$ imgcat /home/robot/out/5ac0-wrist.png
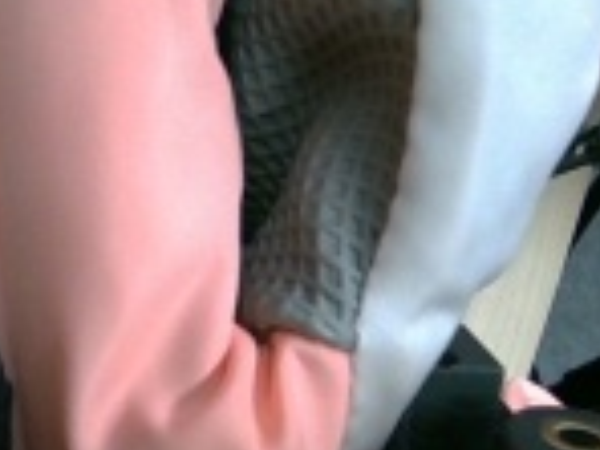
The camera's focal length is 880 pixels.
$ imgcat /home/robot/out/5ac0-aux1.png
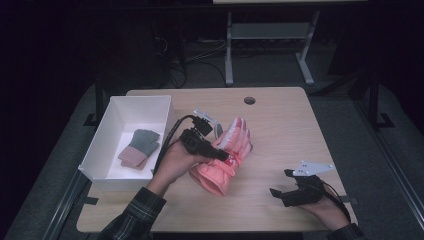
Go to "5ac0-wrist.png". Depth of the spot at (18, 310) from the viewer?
~2.8in

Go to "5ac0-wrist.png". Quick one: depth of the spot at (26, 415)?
~2.9in

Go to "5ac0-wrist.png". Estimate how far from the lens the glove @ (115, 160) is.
~2.6in

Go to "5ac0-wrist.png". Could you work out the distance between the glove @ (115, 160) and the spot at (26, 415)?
~1.0in

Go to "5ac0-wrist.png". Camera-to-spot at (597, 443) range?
~3.2in

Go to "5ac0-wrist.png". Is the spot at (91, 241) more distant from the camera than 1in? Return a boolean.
True

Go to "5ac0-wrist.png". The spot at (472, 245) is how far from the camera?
~2.9in

